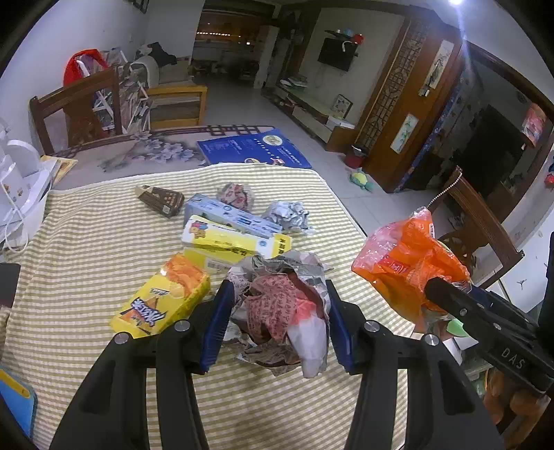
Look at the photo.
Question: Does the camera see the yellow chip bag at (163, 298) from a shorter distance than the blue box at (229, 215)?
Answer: yes

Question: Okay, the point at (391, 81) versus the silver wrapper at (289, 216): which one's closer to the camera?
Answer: Looking at the point at (391, 81) and the silver wrapper at (289, 216), the camera sits closer to the silver wrapper at (289, 216).

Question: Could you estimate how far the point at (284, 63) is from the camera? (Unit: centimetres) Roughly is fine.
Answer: From where the picture was taken, the point at (284, 63) is about 329 centimetres away.

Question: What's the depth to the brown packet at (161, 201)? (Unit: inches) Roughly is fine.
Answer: The brown packet at (161, 201) is at a depth of 12 inches.

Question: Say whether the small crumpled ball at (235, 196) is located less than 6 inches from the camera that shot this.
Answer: no

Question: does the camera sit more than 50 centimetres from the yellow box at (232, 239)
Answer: no

